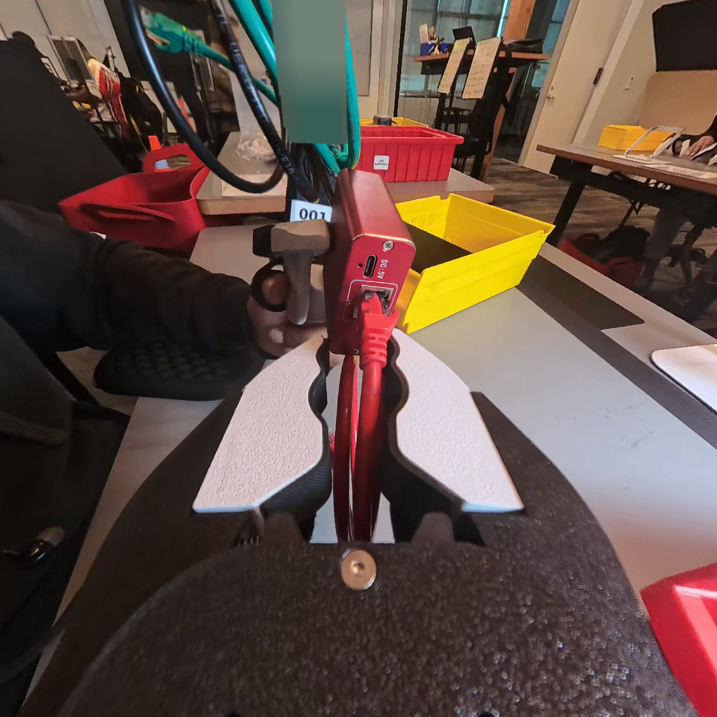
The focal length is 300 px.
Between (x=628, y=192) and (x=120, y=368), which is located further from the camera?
(x=628, y=192)

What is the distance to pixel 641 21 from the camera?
328.7cm

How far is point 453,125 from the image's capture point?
11.334 feet

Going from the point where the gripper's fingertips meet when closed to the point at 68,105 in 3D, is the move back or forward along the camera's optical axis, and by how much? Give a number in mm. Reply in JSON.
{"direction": "forward", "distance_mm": 700}

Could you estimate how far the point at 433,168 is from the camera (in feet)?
2.731

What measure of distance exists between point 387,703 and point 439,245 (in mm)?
507

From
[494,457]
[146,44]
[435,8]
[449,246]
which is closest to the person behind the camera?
[494,457]

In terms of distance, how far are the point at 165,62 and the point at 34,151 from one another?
9.891 feet

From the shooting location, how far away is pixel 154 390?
317 mm

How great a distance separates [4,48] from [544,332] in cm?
135.9

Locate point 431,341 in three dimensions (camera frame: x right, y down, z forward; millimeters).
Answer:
(99, -24, 408)

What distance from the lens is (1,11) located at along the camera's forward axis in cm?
388.1

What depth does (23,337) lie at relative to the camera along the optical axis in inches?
11.72

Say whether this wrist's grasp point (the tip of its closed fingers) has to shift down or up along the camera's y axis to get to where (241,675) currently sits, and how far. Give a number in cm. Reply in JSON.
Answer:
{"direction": "down", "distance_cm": 5.0}

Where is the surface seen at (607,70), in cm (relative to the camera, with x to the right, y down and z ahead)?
(297.6, -343.5, 359.1)

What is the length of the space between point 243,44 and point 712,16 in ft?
5.750

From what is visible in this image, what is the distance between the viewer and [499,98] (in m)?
2.769

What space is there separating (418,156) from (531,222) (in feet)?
1.543

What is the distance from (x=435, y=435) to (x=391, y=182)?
90.9 cm

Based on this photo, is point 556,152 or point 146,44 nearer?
point 146,44

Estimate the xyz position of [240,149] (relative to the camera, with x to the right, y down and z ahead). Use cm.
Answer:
(-40.0, -71.1, 102.2)

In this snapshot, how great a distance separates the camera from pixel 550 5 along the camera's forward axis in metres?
4.101

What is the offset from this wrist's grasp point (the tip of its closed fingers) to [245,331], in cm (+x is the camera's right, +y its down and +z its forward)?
(-11.4, -1.9, 15.9)

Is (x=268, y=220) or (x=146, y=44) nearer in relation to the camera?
(x=146, y=44)

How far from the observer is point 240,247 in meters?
0.617

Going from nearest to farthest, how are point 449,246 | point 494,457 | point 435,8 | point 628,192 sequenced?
point 494,457, point 449,246, point 628,192, point 435,8

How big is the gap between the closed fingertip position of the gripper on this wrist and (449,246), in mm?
384
